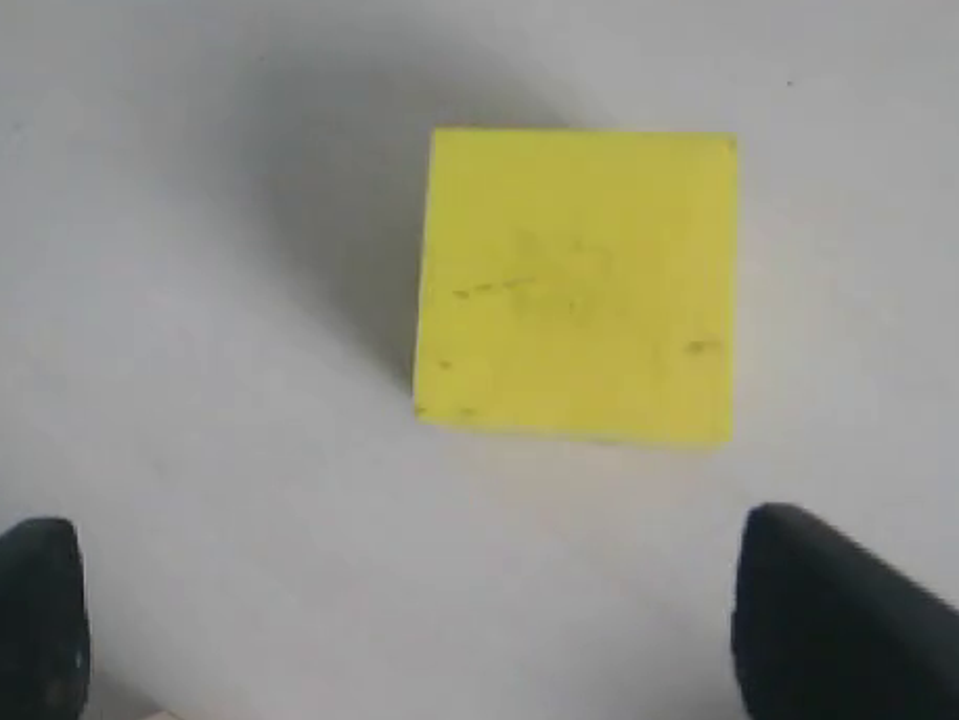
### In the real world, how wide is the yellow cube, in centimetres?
5.9 centimeters

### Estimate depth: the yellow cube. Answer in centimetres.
20.1 centimeters

